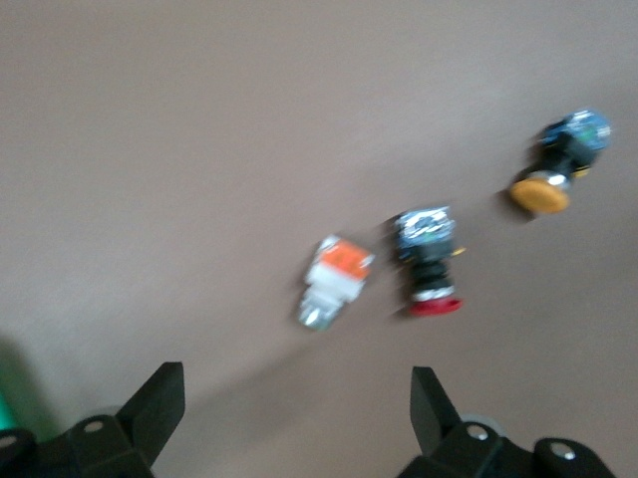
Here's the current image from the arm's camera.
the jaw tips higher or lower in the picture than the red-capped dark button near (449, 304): Lower
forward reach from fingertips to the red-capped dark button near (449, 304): 11.8 centimeters
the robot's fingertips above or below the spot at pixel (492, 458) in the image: Above
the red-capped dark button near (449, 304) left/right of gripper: Right
